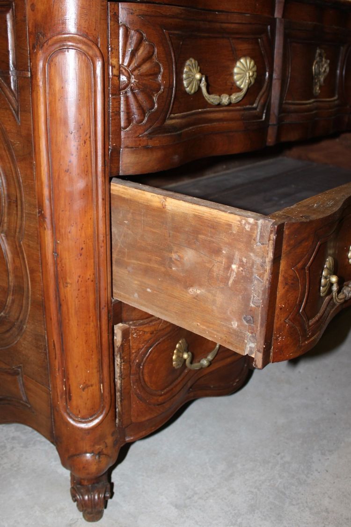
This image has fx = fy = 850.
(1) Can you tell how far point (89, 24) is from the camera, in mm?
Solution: 1176 millimeters
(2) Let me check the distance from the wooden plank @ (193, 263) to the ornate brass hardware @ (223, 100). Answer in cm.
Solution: 33.4 centimeters
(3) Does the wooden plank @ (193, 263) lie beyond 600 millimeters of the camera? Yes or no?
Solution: yes
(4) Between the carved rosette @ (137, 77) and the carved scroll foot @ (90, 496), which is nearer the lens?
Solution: the carved rosette
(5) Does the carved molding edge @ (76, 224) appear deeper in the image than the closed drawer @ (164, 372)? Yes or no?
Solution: no
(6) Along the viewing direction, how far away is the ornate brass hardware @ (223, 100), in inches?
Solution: 55.3 inches
